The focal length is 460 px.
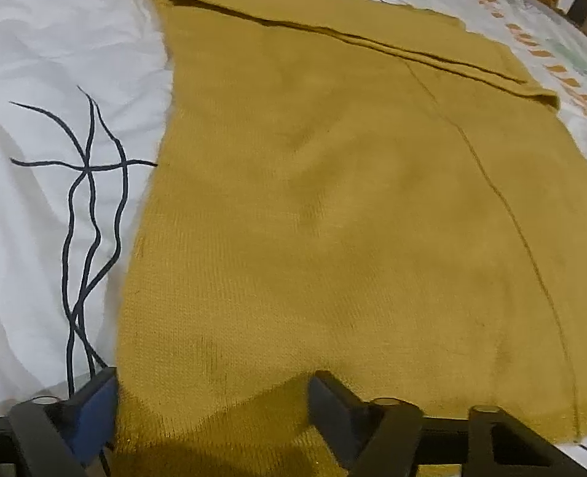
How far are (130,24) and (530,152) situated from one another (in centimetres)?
31.8

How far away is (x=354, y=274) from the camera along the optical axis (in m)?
0.183

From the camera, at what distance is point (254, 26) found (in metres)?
0.314

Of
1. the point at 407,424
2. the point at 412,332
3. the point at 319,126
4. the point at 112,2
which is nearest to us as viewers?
the point at 407,424

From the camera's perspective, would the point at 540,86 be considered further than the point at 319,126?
Yes

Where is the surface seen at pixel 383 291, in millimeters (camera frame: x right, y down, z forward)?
(37, 21, 183)

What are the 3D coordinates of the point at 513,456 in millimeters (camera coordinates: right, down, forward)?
(49, 44, 81)

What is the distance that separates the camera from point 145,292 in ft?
0.458

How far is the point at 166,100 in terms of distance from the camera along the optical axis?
0.718 feet

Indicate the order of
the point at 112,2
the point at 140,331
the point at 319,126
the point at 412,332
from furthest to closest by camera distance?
the point at 112,2
the point at 319,126
the point at 412,332
the point at 140,331

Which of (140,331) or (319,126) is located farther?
(319,126)

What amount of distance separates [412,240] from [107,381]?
0.150 meters

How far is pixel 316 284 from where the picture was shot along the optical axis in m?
0.171

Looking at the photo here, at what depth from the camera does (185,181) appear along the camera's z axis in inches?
7.04

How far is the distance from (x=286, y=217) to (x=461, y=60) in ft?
1.101

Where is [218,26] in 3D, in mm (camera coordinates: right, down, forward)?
(-48, -151, 296)

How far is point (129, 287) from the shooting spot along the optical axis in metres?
0.139

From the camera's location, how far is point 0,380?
0.109 meters

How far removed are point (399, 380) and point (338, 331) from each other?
29 millimetres

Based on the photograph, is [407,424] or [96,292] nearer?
[407,424]

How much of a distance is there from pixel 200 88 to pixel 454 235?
0.502 feet

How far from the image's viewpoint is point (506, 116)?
0.369 meters

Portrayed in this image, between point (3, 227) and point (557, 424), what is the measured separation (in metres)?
0.250
